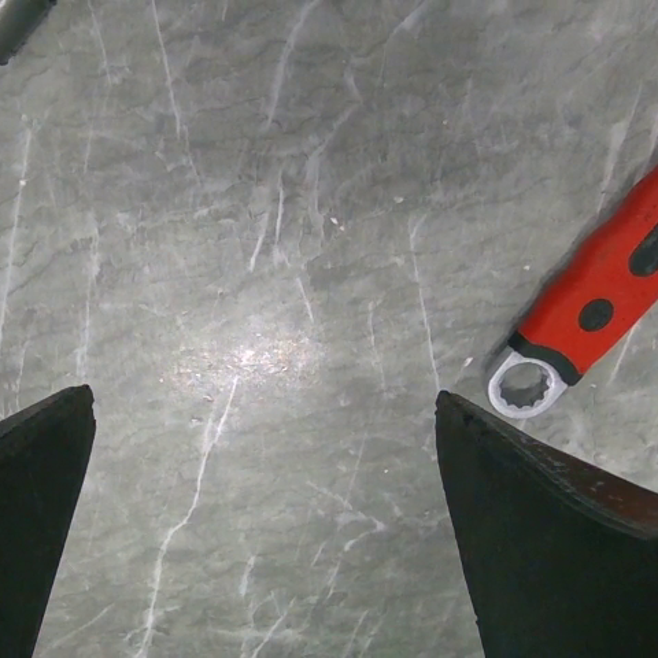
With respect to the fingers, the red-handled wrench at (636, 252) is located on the right.
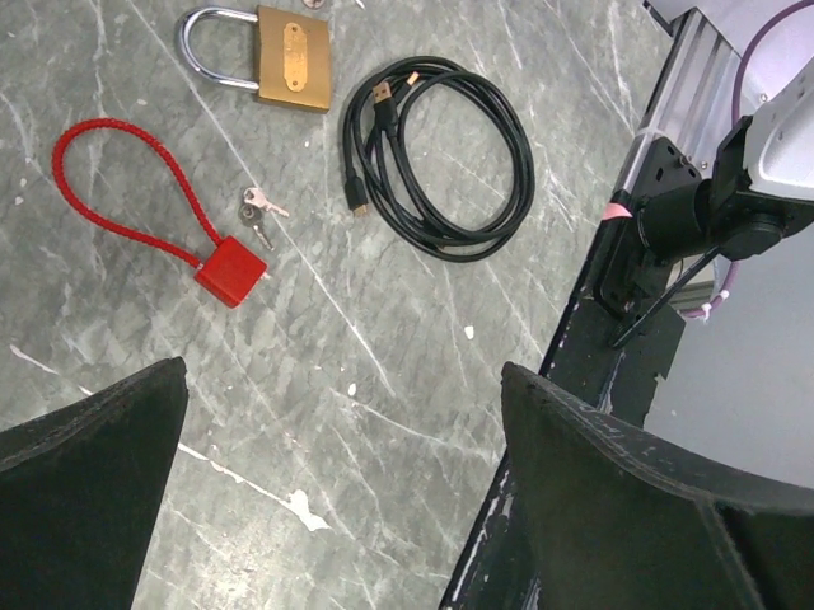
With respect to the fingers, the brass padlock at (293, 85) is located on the left.
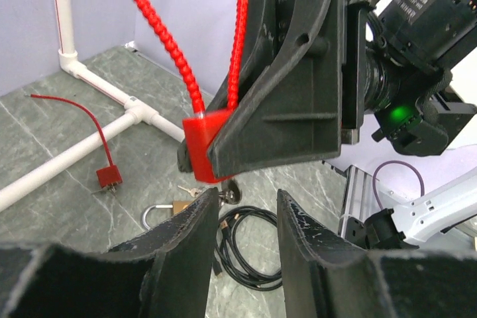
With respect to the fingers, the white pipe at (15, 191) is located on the left.
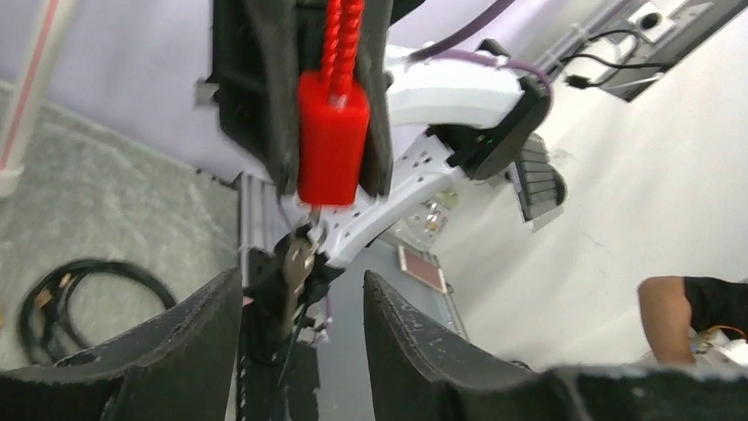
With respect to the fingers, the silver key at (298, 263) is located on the left.
